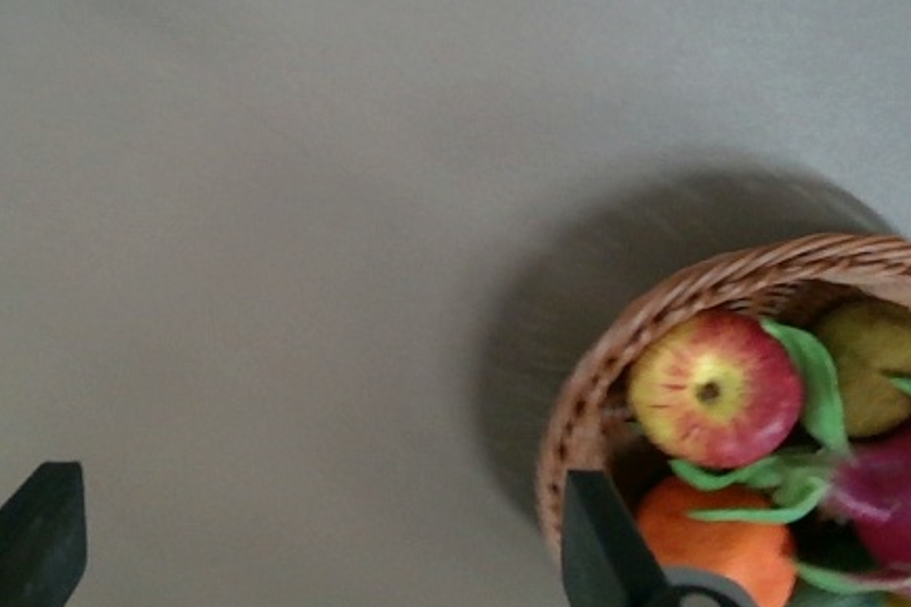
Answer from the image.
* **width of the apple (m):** 0.069
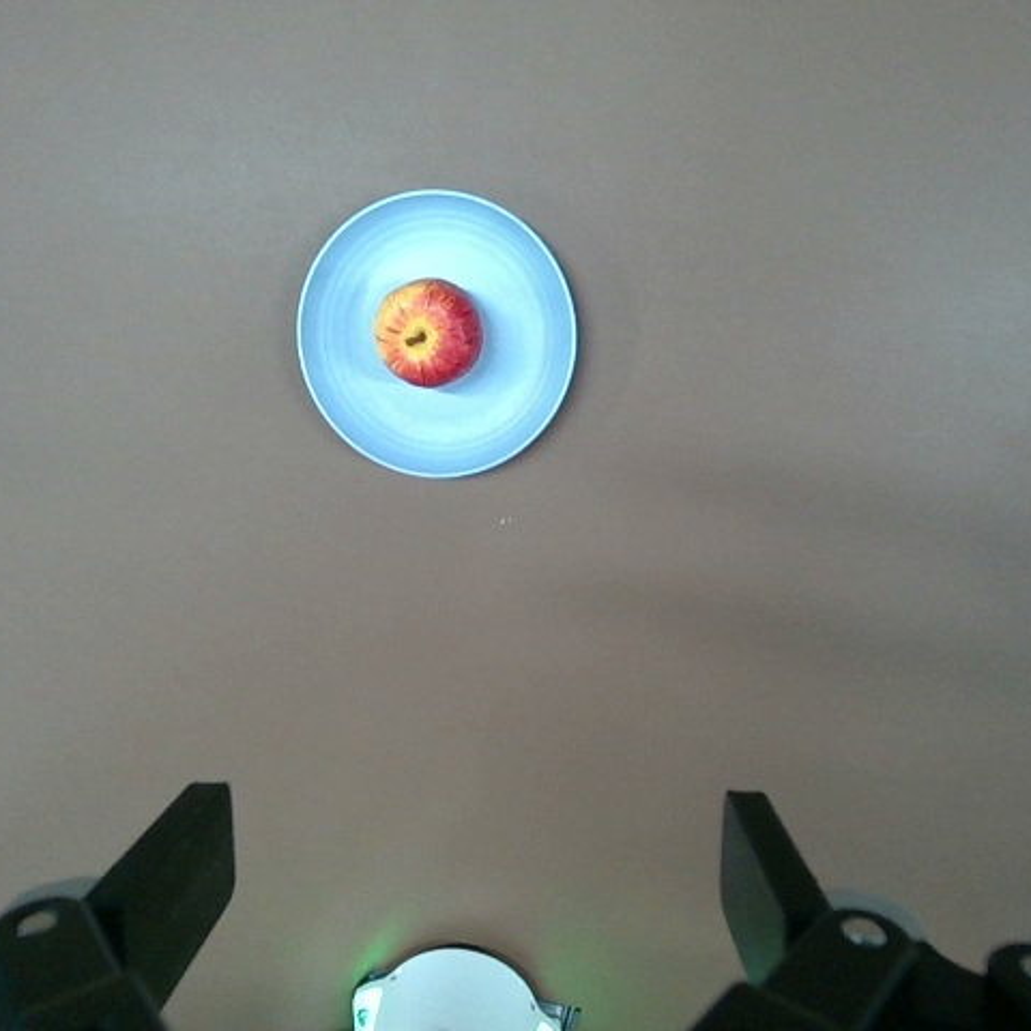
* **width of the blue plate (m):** 0.200
